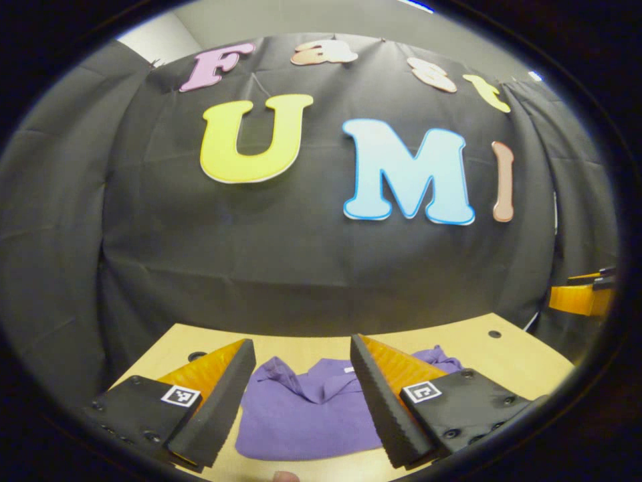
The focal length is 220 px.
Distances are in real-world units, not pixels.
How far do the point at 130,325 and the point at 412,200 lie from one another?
124.0 centimetres

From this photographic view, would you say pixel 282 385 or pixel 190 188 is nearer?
pixel 282 385

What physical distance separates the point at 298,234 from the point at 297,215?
0.057 metres

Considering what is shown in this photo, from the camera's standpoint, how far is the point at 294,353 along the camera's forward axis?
486 mm

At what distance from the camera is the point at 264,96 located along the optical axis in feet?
1.918

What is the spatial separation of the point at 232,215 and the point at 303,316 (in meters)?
0.389

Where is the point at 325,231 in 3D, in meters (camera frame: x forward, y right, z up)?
(0.565, 0.012, 0.029)

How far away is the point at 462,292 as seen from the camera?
60.4 cm

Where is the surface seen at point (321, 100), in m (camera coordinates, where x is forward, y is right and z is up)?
(0.575, 0.016, 0.534)

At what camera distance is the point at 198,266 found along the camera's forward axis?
0.575 m

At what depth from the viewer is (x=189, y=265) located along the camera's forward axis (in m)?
0.575

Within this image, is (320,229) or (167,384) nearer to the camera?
(167,384)

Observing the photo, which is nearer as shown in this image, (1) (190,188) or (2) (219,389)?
(2) (219,389)

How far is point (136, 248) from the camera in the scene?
1.882ft

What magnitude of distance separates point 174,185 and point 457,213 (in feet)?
2.973

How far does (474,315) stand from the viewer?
632mm

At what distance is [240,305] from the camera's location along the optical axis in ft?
1.901
